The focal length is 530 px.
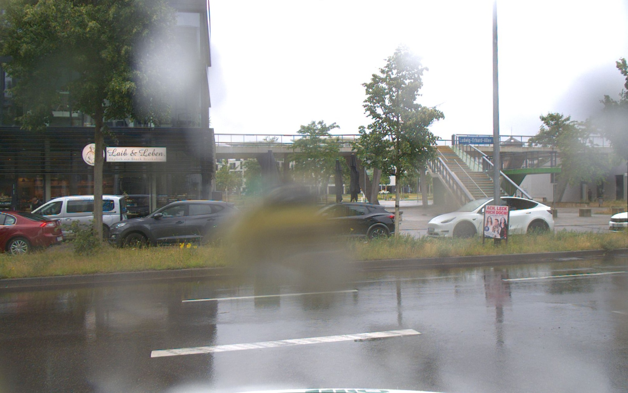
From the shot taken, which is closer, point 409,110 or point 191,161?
point 409,110

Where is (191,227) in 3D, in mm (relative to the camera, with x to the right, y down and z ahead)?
(-4106, 1056, 16999)

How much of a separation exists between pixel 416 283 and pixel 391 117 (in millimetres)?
5313

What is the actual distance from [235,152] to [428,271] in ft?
135

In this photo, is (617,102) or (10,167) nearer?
(617,102)

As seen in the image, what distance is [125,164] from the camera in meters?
27.5

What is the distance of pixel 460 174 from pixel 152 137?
77.1 feet

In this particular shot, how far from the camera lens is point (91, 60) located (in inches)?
486

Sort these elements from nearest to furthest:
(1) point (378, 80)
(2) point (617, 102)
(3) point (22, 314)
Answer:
1. (3) point (22, 314)
2. (1) point (378, 80)
3. (2) point (617, 102)

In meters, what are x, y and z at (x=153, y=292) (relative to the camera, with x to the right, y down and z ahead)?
(-3.70, 2.10, 11.78)

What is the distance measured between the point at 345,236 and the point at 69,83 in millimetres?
8372

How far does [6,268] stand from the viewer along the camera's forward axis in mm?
11613

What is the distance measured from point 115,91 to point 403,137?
7.96m

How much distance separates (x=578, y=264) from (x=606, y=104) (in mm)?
6570

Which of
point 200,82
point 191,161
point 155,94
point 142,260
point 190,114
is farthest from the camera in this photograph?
point 190,114

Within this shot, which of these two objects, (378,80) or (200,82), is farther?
(200,82)

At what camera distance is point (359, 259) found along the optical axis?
1281cm

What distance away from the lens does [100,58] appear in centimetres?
1235

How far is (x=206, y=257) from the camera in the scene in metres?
12.8

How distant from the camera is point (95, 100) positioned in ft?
41.9

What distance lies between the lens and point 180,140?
27915mm

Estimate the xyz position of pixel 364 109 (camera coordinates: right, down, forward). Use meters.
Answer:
(1.43, -2.52, 16.61)

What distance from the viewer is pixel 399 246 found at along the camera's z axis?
14206 millimetres
